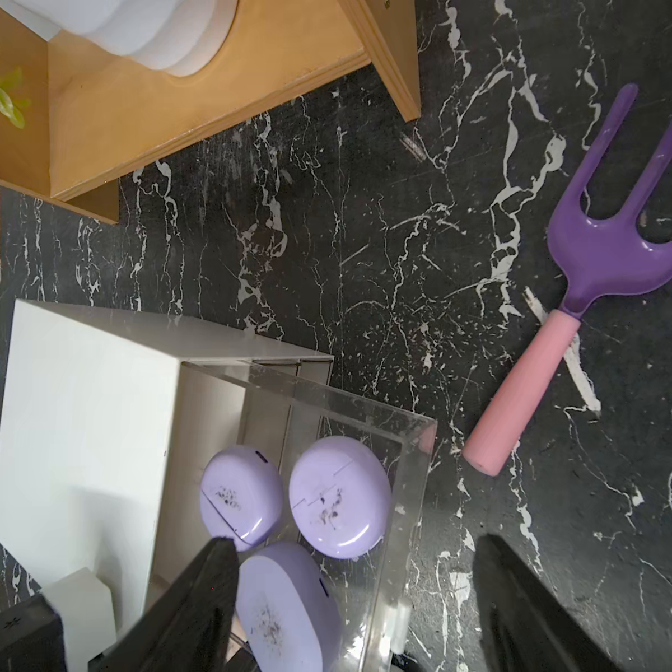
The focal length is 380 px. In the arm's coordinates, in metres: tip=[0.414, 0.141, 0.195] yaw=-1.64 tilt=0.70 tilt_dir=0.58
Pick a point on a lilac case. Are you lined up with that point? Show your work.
Lilac case: at (239, 481)
Going straight down, the gripper lands at: (471, 445)
Error right in the picture ≈ -0.097 m
Error up in the picture ≈ -0.010 m
Picture right, in the arm's axes = (cos(yaw), sin(yaw)) = (cos(-1.64), sin(-1.64)) = (-0.069, -0.998)
Picture up, in the arm's axes = (-sin(yaw), cos(yaw)) = (0.998, -0.069)
Move = error right × picture right + error up × picture up = -0.097 × (-0.069, -0.998) + (-0.010) × (0.998, -0.069) = (-0.003, 0.097) m
Goal = tip + move = (0.414, 0.141) + (-0.003, 0.097) = (0.411, 0.238) m
Distance to move = √((-0.003)² + 0.097²) = 0.097 m
Lined up (within 0.02 m)? 0.097 ≥ 0.02, so no
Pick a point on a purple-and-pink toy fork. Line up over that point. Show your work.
Purple-and-pink toy fork: at (609, 262)
Going straight down, the gripper lands at: (471, 445)
Error right in the picture ≈ 0.076 m
Error up in the picture ≈ 0.103 m
Picture right, in the arm's axes = (cos(yaw), sin(yaw)) = (cos(-1.64), sin(-1.64)) = (-0.069, -0.998)
Picture up, in the arm's axes = (-sin(yaw), cos(yaw)) = (0.998, -0.069)
Move = error right × picture right + error up × picture up = 0.076 × (-0.069, -0.998) + 0.103 × (0.998, -0.069) = (0.098, -0.083) m
Goal = tip + move = (0.414, 0.141) + (0.098, -0.083) = (0.512, 0.058) m
Distance to move = √(0.098² + (-0.083)²) = 0.128 m
Already lined up (within 0.02 m)? 0.128 ≥ 0.02, so no
